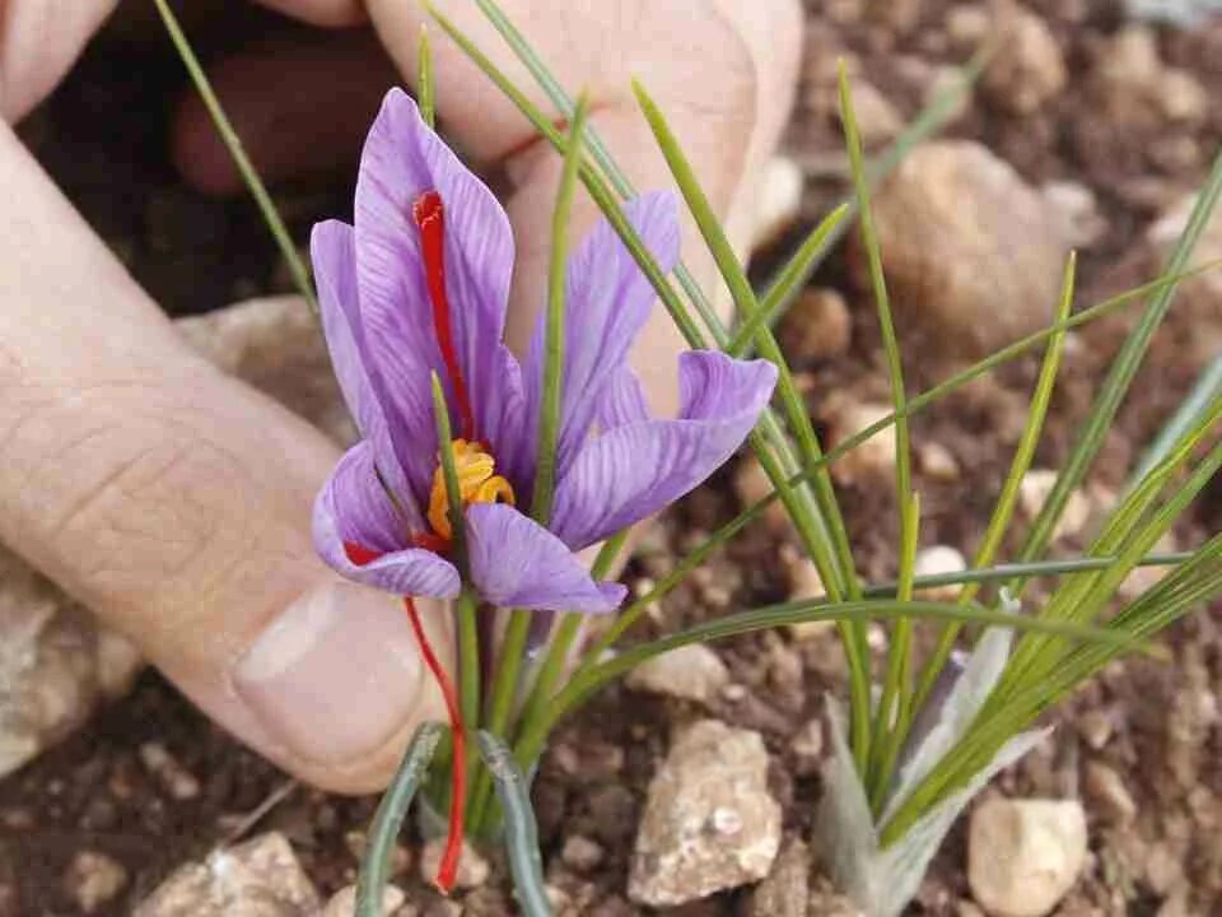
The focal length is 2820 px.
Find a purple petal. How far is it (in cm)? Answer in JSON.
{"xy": [407, 296], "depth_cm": 25.8}
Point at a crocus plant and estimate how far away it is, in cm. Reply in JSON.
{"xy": [494, 403], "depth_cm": 26.4}
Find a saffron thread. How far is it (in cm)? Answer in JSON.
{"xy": [457, 762], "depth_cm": 28.9}
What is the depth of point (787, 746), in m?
0.33
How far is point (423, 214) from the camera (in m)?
0.25
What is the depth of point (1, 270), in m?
0.29
